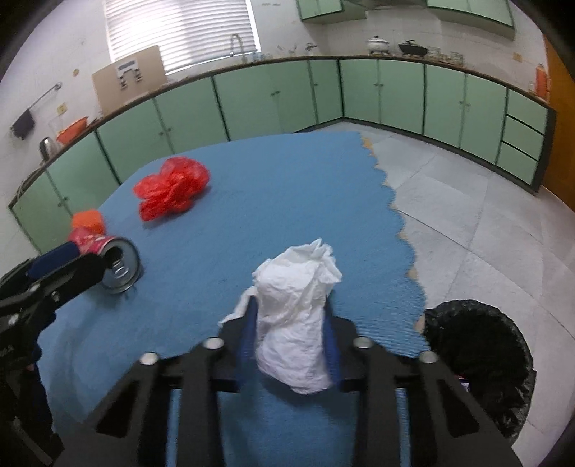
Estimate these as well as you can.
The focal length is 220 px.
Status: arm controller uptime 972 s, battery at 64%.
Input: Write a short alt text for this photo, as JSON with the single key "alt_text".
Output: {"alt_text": "A robot gripper over a blue table with crumpled items on it, in a kitchen with green cabinets"}
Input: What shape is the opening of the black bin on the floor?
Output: The opening of the black bin is round.
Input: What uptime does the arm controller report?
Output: The arm controller reports an uptime of 972 s.
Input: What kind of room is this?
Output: It is a kitchen with green cabinets along the walls.
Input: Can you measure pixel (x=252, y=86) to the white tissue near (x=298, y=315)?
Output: ~177.4 centimeters
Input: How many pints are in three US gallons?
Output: There are 24 US pints in three US gallons.
